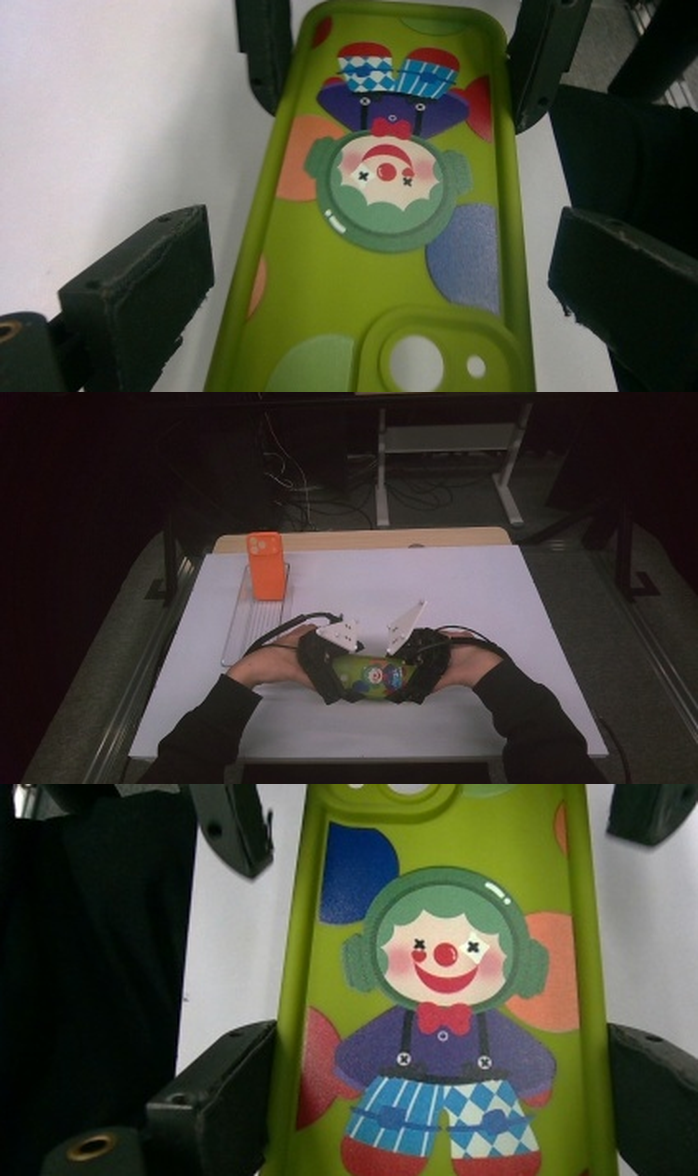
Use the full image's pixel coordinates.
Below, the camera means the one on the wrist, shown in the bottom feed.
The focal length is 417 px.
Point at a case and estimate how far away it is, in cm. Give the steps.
Position in the image: (441, 1021)
Opposite edges: (280, 1014), (602, 1014)
Size in the image = 602 - 280 = 322 px
Actual size ≈ 7.0 cm
Distance = focal length * actual size / size in the image = 417 * 7.0 / 322 = 9.1 cm
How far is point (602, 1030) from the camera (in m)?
0.089
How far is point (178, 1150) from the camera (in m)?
0.061
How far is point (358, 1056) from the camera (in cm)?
9.2
